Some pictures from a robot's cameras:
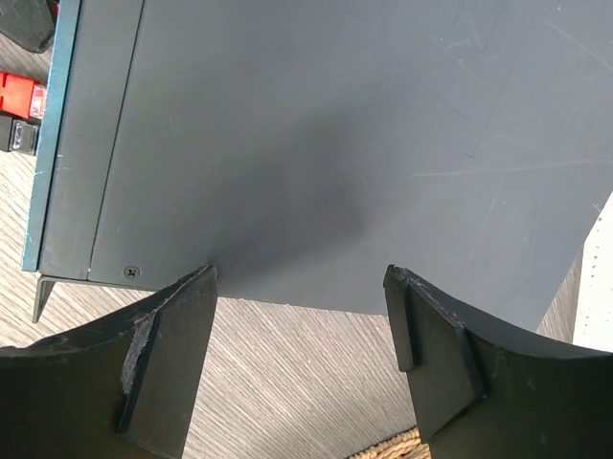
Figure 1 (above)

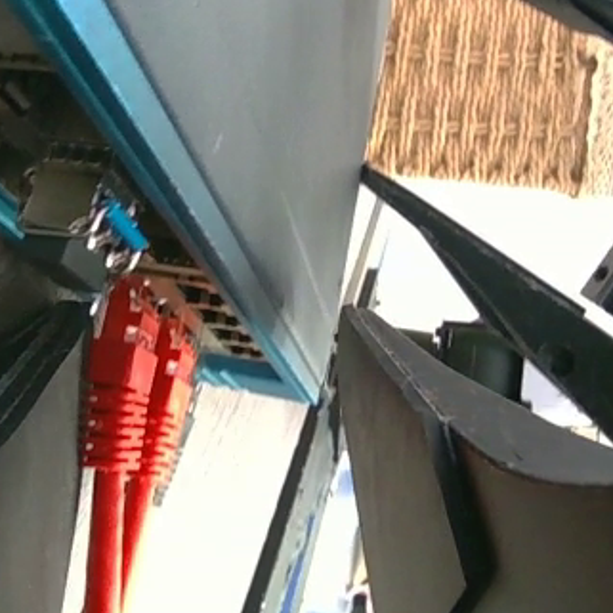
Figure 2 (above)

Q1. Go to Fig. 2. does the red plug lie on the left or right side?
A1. Left

